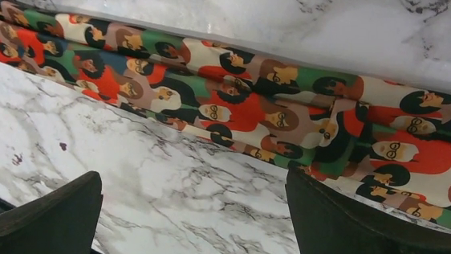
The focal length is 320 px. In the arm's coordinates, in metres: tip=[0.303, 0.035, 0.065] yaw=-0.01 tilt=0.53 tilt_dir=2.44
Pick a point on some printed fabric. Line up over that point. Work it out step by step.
Printed fabric: at (381, 137)
Spot straight below the gripper: (222, 138)
Error right in the image ≈ 0.077 m
Error up in the image ≈ 0.019 m
Image right, in the arm's axes = (cos(yaw), sin(yaw)) = (cos(-0.01), sin(-0.01)) = (1.000, -0.010)
Image up, in the arm's axes = (-sin(yaw), cos(yaw)) = (0.010, 1.000)
Move = error right × image right + error up × image up = 0.077 × (1.000, -0.010) + 0.019 × (0.010, 1.000) = (0.077, 0.018) m
Target = tip + move = (0.303, 0.035) + (0.077, 0.018) = (0.380, 0.053) m
Length of the move = √(0.077² + 0.018²) = 0.079 m
Lined up before moving (within 0.02 m)? 0.079 ≥ 0.02, so no
